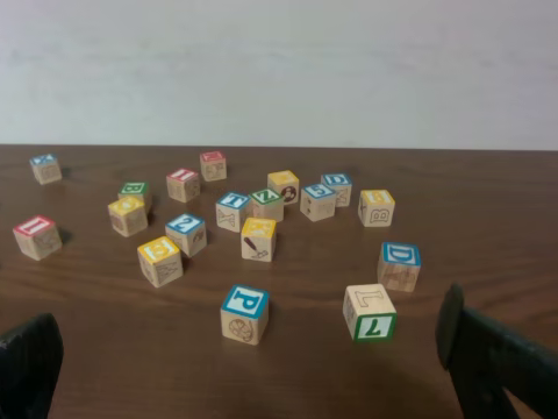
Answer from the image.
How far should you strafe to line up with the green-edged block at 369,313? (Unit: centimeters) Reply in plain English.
The left/right displacement of the green-edged block at 369,313 relative to the tool tip is 9.0 cm right.
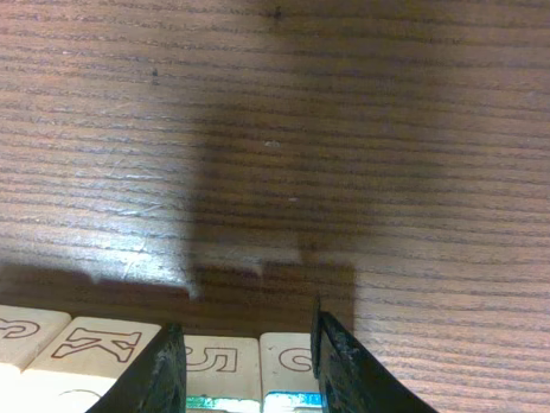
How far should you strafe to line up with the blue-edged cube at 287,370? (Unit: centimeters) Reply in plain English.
The left/right displacement of the blue-edged cube at 287,370 relative to the tool tip is 1.3 cm right.
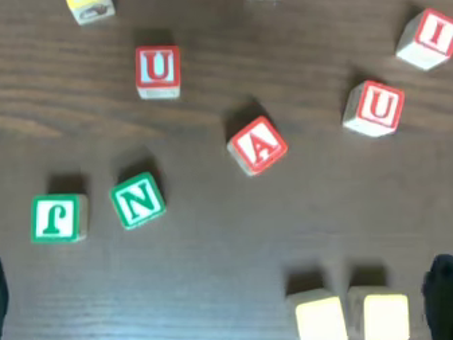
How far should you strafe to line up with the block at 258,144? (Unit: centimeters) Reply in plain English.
The left/right displacement of the block at 258,144 relative to the tool tip is 3.3 cm right.
